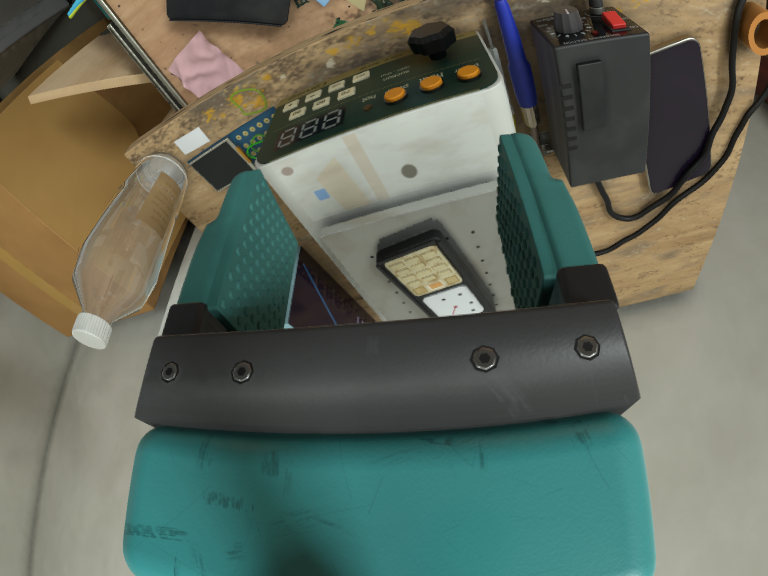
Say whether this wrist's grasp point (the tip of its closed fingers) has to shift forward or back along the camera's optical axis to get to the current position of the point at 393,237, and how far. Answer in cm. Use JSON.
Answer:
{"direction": "forward", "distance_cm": 11.5}

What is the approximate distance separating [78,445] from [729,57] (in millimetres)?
1438

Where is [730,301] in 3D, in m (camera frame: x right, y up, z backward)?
(0.513, -0.020, -0.434)

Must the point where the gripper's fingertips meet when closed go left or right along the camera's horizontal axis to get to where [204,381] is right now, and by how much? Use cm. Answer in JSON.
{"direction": "left", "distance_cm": 3.5}

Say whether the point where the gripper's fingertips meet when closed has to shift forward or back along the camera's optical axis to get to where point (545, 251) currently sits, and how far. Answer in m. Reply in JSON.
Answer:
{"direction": "back", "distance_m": 0.047}

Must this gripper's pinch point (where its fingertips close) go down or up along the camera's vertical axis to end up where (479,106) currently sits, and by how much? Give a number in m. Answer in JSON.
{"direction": "up", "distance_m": 0.058}

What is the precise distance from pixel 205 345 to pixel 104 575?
3.301ft

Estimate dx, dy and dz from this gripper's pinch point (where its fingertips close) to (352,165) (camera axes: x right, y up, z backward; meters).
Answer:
(-0.018, 0.036, -0.084)

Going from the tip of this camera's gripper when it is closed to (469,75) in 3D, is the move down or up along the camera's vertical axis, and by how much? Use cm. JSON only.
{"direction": "up", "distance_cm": 7.4}

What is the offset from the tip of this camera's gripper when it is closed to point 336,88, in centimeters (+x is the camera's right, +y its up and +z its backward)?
(-3.0, 9.5, -10.1)

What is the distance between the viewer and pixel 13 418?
81.0 cm

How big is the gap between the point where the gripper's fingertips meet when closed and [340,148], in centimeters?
8.9

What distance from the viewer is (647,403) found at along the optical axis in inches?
16.86

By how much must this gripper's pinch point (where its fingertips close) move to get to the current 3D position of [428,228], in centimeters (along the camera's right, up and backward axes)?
(2.6, 0.5, -10.8)

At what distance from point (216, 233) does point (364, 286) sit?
188 millimetres

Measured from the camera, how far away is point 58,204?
57.9 cm

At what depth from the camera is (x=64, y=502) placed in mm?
741

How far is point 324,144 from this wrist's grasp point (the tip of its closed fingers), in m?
0.090

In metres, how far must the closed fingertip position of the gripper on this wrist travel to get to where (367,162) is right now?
0.091

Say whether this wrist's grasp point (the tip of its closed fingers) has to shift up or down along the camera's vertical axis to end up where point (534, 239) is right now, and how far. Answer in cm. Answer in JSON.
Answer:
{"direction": "down", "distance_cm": 2.0}
